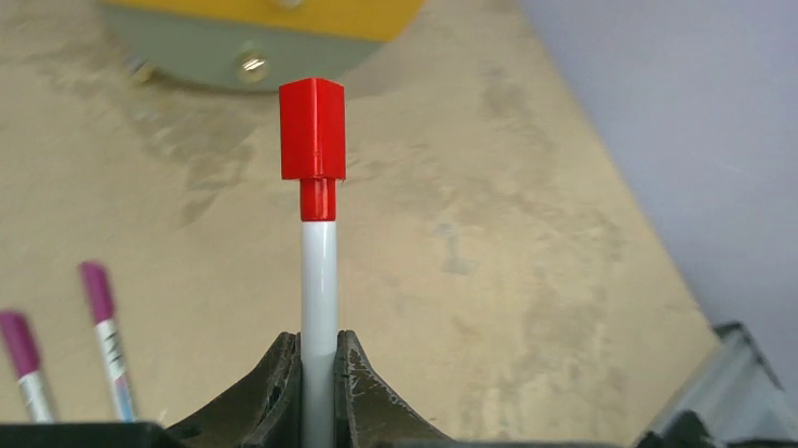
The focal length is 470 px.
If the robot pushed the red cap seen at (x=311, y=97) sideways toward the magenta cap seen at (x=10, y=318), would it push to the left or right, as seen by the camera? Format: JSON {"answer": "left"}
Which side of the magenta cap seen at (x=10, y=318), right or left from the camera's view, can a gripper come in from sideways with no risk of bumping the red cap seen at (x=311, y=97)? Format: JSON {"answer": "left"}
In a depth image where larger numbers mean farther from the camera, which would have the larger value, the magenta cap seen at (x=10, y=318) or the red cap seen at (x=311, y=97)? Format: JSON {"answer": "the magenta cap"}
